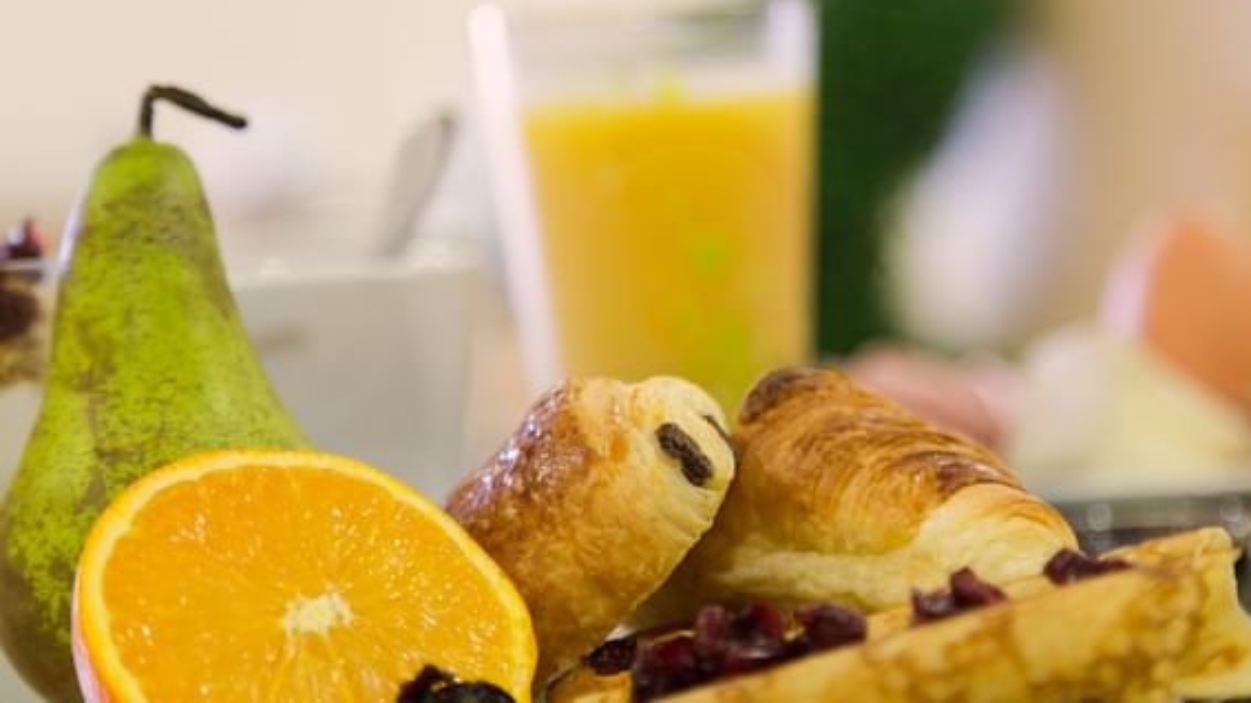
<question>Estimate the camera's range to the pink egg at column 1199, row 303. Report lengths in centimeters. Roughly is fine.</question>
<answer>83 centimeters.</answer>
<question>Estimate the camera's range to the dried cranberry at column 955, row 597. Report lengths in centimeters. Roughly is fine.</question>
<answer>48 centimeters.</answer>
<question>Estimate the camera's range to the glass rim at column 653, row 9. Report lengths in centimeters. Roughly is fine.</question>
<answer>78 centimeters.</answer>
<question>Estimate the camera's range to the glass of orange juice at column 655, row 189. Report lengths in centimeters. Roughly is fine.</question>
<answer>79 centimeters.</answer>
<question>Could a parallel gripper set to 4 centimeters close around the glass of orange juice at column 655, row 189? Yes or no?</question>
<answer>No.</answer>
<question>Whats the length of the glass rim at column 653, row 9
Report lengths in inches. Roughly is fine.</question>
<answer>3 inches.</answer>
